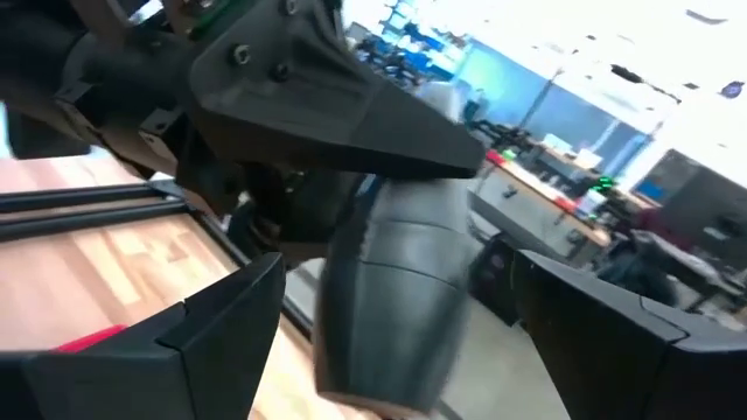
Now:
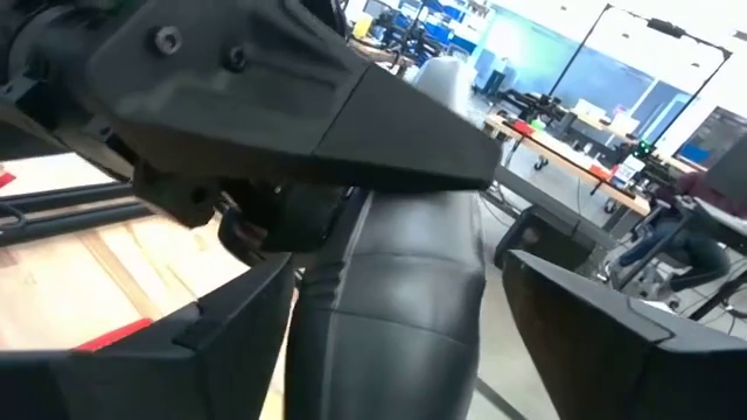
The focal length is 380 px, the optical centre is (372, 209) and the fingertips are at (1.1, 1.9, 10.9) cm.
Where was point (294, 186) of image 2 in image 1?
[304, 186]
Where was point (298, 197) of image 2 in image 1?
[306, 197]
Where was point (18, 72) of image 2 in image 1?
[71, 79]
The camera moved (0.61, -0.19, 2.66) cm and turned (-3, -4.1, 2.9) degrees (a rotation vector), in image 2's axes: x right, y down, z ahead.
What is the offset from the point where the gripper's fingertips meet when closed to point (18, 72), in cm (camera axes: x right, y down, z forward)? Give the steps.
Match in image 1: (71, 79)
Lens distortion: small
With the camera's turn undone = (71, 79) rotated by (3, 4.1, -2.9) degrees = (102, 78)
Shift in x = 102 - 18 = 84 px
Pixels from centre = 102 - 372 = -270 px
Depth = (focal length × move right - pixels from centre × move ahead) / shift = (380 × 0.61 - (-270) × 2.66) / 84 = (231.8 - (-718.2)) / 84 = 950 / 84 = 11.3 cm
Right of the camera ≈ -10.7 cm
Down from the camera ≈ -4.1 cm
Offset = (right, down, depth) - fingertips = (-10.7, -4.1, 11.3) - (1.1, 1.9, 10.9) = (-11.8, -6.0, 0.4) cm
Between the fingers? no
